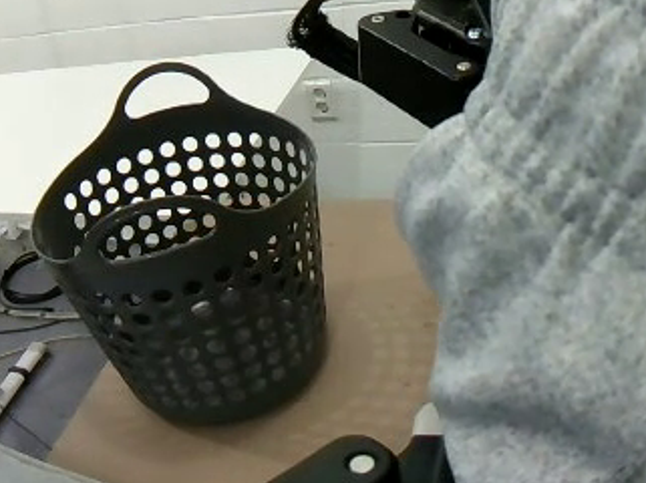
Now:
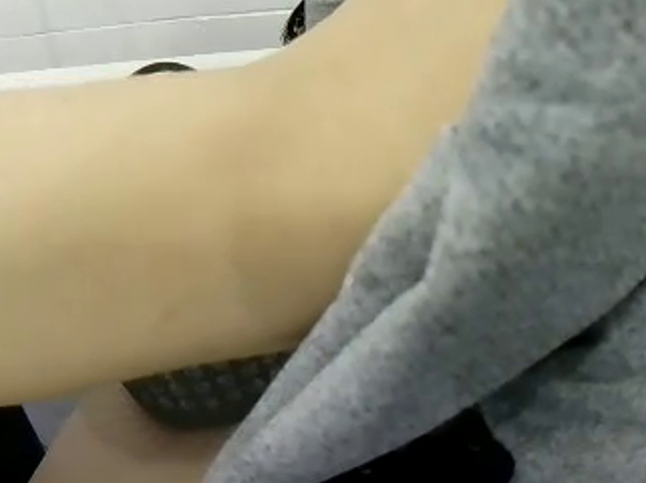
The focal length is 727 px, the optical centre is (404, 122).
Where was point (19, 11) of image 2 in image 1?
[22, 11]
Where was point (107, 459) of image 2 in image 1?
[112, 459]
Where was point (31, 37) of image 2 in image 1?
[34, 37]
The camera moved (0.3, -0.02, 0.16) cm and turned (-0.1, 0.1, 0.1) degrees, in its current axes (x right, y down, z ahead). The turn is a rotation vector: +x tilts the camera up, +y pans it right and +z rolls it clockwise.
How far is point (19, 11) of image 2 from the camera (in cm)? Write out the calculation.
Match in image 1: (22, 11)
Lens distortion: too large to triangulate
Estimated depth ≈ 189.5 cm
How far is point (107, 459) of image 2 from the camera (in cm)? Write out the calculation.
Match in image 1: (112, 459)
Lens distortion: too large to triangulate
Estimated depth ≈ 53.6 cm
